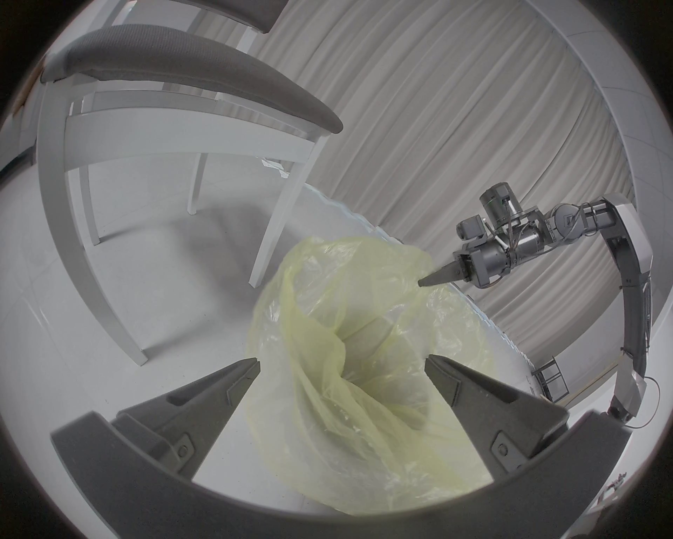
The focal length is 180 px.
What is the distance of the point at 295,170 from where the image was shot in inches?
11.81

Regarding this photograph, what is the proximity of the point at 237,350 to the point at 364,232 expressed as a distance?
3.582 feet

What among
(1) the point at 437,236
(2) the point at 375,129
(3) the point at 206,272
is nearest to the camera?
(3) the point at 206,272

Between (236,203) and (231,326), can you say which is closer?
(231,326)

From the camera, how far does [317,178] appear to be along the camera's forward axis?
128.3cm

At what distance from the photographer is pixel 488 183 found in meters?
0.99

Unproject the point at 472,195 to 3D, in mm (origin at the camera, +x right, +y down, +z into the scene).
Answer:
(978, -554, 1070)

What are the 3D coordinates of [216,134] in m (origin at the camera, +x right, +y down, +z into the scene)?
(-0.113, -0.128, 0.124)

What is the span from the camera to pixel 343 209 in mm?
1357

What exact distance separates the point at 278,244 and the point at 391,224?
98.1cm

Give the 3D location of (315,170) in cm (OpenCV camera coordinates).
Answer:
(-16.3, -75.6, 124.0)

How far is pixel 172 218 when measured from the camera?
0.46 metres

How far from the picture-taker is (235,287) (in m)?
0.45

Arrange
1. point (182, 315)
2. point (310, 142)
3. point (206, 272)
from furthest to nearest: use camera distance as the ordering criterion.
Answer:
1. point (206, 272)
2. point (182, 315)
3. point (310, 142)

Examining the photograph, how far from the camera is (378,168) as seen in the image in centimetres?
115.3

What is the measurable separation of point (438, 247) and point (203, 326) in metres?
1.53

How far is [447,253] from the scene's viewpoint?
53.05 inches

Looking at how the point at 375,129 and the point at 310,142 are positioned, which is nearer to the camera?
the point at 310,142

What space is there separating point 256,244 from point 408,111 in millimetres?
1292

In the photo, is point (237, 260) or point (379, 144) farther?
point (379, 144)

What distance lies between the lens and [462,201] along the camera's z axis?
3.661ft

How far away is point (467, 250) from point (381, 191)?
118.3 cm

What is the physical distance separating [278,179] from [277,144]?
1084 mm
